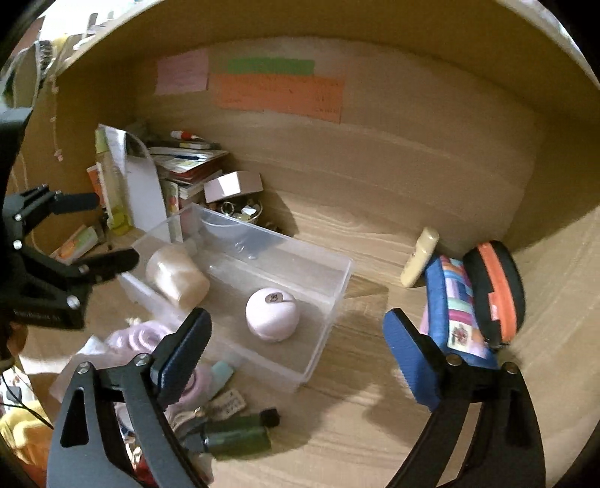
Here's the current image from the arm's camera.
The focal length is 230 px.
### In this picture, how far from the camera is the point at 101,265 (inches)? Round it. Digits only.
4

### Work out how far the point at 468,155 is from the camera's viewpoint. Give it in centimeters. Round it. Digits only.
24

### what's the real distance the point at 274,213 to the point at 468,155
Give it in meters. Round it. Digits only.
0.34

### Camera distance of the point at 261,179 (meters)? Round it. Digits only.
0.39

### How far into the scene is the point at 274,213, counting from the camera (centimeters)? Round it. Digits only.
42

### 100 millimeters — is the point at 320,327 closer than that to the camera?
No

